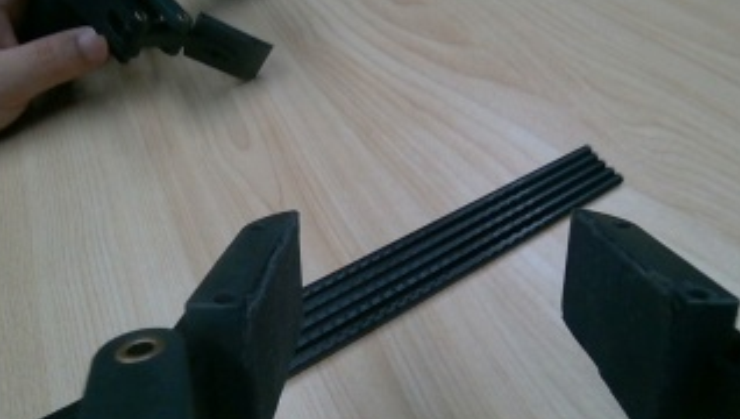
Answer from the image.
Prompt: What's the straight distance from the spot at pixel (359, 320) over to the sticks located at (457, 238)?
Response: About 4.8 cm, straight-line.

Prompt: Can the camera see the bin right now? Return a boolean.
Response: false

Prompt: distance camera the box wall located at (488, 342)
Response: I'd need a view that shows the box wall, and this one doesn't.

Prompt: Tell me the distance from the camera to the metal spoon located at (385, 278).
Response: I can't spot any metal spoon.

